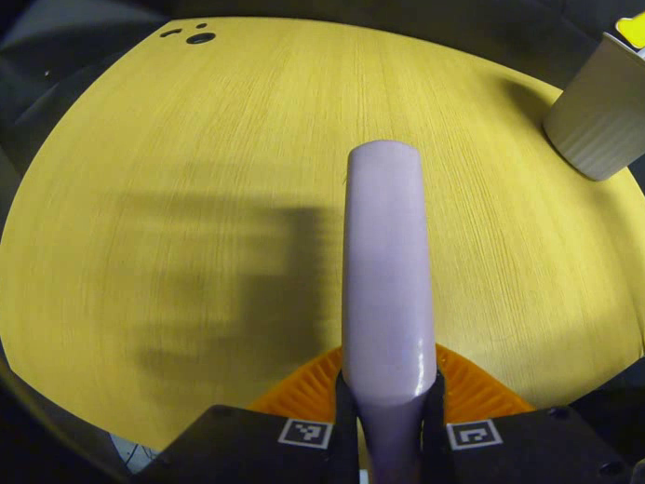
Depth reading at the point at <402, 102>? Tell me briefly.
Roughly 14.7 inches.
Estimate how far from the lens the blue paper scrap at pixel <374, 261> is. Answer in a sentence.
There isn't a blue paper scrap in this view.
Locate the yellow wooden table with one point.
<163, 181>
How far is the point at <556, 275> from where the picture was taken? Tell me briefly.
Around 10.9 inches.
